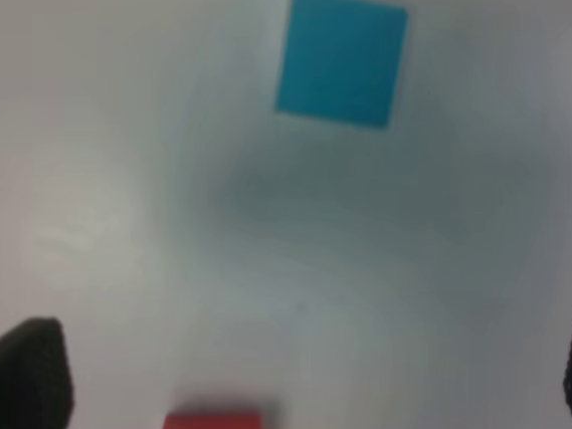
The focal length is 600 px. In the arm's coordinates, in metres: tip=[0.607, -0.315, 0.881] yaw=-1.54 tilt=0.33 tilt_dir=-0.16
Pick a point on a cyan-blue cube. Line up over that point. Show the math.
Cyan-blue cube: at (344, 47)
Going straight down, the gripper lands at: (277, 247)
Offset right in the image ≈ 0.021 m
Offset up in the image ≈ 0.074 m
Image right, in the arm's axes = (cos(yaw), sin(yaw)) = (cos(-1.54), sin(-1.54)) = (0.031, -1.000)
Image up, in the arm's axes = (-sin(yaw), cos(yaw)) = (1.000, 0.031)
Move = offset right × image right + offset up × image up = 0.021 × (0.031, -1.000) + 0.074 × (1.000, 0.031) = (0.075, -0.019) m
Target = tip + move = (0.607, -0.315) + (0.075, -0.019) = (0.682, -0.334) m
Length of the move = √(0.075² + (-0.019)²) = 0.077 m
Lined up to begin with (within 0.02 m)? 0.077 ≥ 0.02, so no
